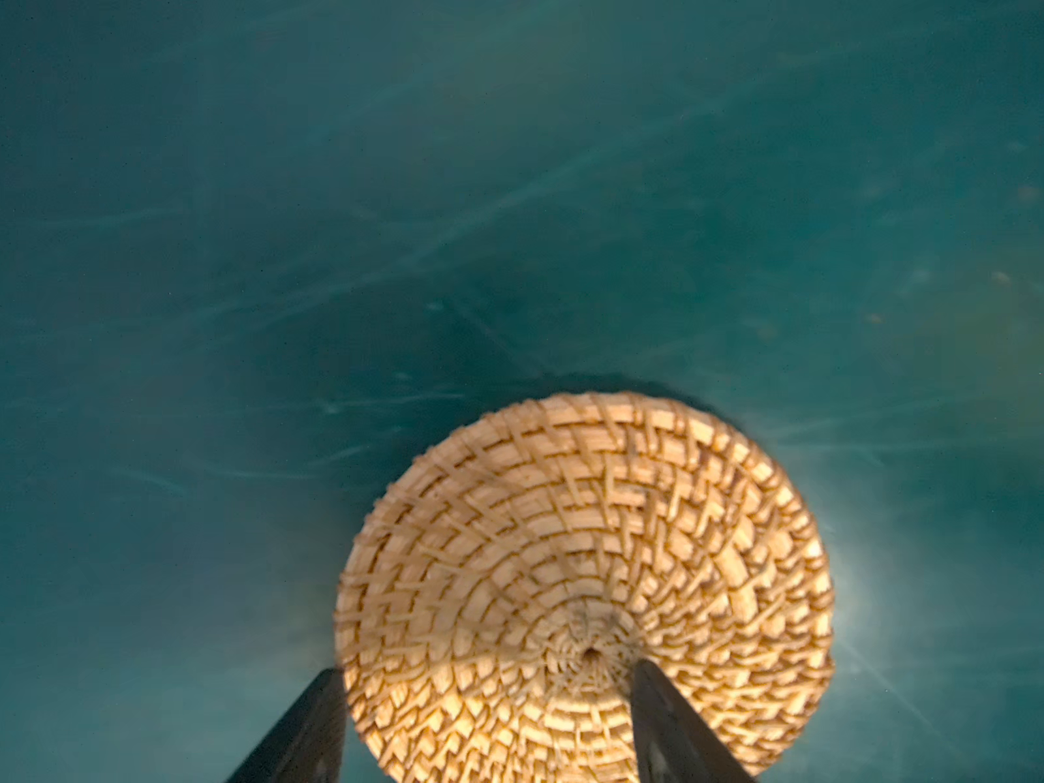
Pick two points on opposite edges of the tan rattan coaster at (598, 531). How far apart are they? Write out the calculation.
Real span ≈ 10.4 cm
Edges: (339, 588), (831, 588)
Apparent span = 831 - 339 = 492 px
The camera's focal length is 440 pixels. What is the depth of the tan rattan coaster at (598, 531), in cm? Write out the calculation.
Distance from the camera = focal length * real span / apparent span = 440 * 10.4 / 492 = 9.3 cm
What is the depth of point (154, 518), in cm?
9.0
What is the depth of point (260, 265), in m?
0.078
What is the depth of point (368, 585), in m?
0.095
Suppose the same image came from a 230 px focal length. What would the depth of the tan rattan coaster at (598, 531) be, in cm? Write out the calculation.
Distance from the camera = focal length * real span / apparent span = 230 * 10.4 / 492 = 4.9 cm
